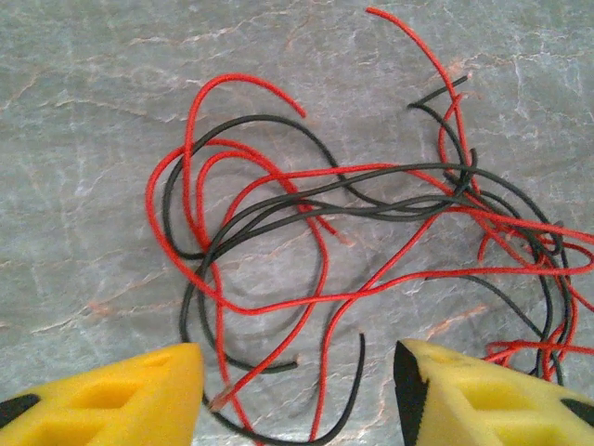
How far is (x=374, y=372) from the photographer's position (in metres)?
0.215

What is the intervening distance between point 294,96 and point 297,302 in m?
0.118

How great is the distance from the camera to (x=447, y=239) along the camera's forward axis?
0.792ft

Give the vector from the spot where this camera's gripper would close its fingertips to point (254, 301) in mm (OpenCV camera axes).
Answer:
(-21, 7, 102)

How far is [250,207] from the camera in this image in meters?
0.179

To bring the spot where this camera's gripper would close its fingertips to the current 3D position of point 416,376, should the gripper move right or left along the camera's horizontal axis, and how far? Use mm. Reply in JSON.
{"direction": "right", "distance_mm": 25}

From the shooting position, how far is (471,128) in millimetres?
257

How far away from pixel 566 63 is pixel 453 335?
24.5 centimetres

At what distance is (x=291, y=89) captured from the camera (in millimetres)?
214

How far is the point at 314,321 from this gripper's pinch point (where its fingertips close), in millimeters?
114

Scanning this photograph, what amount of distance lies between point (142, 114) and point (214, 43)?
58mm

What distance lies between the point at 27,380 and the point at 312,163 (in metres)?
0.174

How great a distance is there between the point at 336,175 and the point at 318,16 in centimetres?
10.0

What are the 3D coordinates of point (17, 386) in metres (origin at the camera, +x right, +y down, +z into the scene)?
(-0.120, 0.071, 0.158)

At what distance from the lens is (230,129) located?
199 mm

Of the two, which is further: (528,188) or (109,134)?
(528,188)

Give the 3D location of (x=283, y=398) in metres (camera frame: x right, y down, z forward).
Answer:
(-0.005, 0.094, 0.196)

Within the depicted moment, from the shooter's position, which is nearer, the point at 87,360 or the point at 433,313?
the point at 87,360

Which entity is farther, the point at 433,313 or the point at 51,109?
the point at 433,313

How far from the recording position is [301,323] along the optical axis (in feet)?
0.637

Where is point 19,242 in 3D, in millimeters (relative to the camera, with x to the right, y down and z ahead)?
(-123, 9, 163)

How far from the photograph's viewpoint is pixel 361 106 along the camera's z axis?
22.8 cm

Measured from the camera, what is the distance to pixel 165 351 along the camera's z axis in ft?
0.273

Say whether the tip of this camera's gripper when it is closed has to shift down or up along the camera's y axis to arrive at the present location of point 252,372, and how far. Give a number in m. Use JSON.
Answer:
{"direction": "down", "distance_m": 0.038}

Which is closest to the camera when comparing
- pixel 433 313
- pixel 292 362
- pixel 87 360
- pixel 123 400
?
pixel 123 400

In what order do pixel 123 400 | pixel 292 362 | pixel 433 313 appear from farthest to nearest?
pixel 433 313 → pixel 292 362 → pixel 123 400

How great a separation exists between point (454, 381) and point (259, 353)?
0.140 metres
